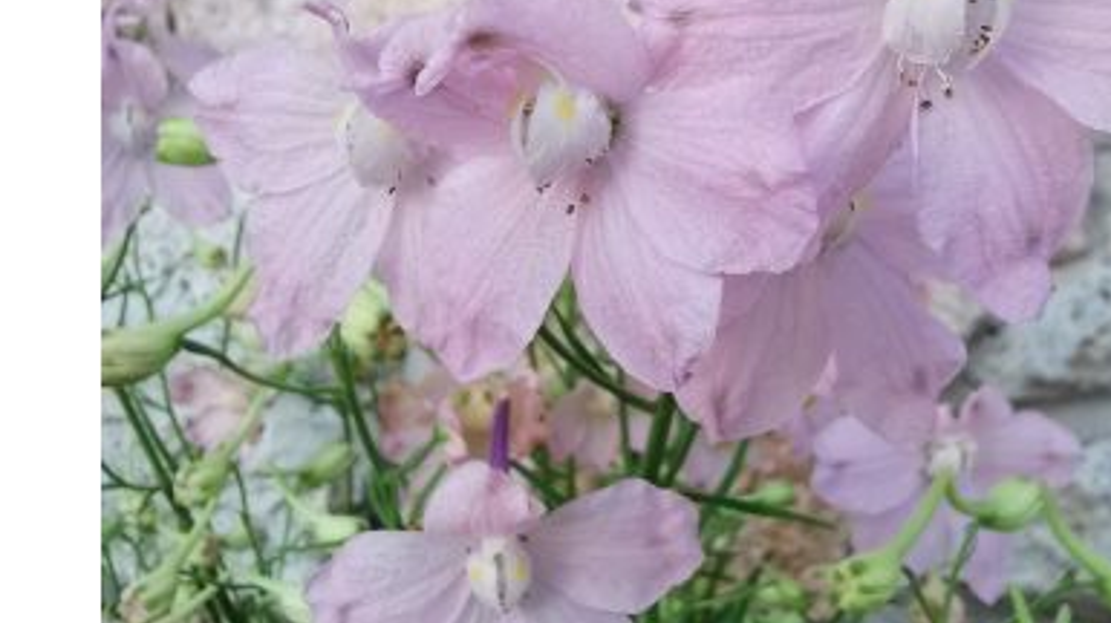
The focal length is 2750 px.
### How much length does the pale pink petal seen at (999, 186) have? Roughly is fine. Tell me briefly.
Best guess, 2cm.

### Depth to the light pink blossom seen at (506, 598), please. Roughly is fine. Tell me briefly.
26cm from the camera.

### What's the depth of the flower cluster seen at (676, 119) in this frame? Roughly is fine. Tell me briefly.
It's about 23cm away.

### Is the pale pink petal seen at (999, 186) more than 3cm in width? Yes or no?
no

